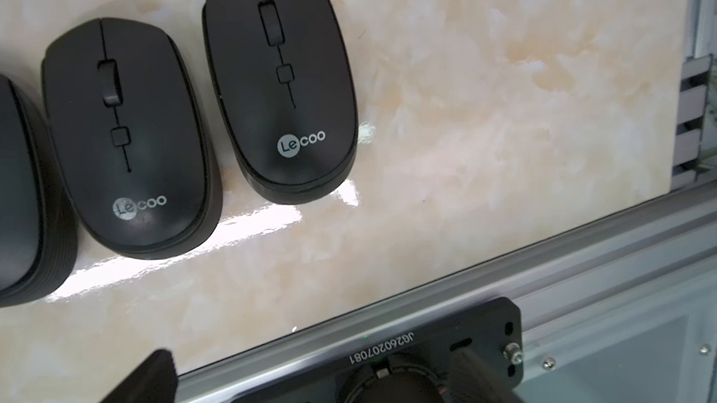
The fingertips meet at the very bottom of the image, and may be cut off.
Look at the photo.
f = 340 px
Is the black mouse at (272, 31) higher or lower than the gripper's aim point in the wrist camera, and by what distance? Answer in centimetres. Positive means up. 7.8
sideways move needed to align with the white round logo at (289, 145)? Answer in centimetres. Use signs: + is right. -1.1
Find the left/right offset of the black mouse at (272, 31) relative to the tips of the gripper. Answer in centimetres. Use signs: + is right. -1.8
